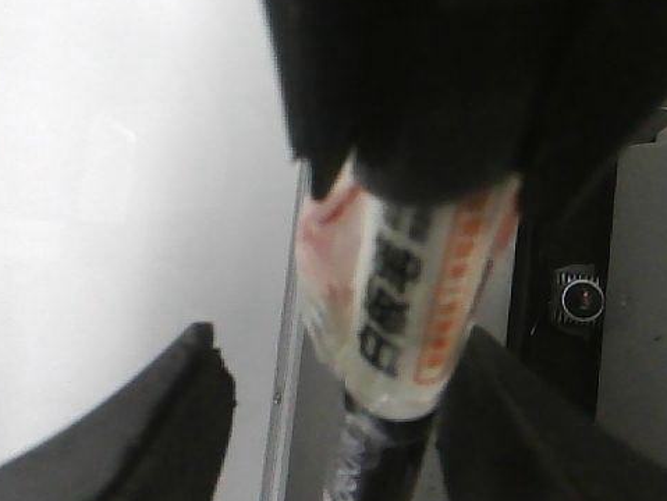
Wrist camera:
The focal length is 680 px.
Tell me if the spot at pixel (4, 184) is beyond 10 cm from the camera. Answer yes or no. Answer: yes
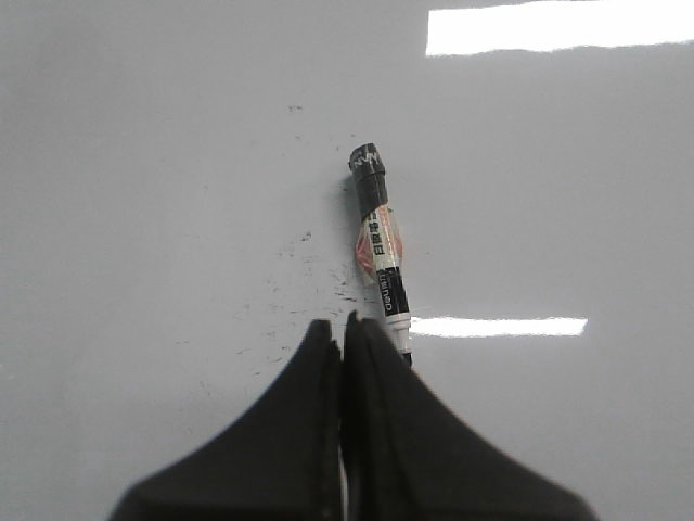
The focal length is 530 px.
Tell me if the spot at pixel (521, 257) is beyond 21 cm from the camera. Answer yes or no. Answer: yes
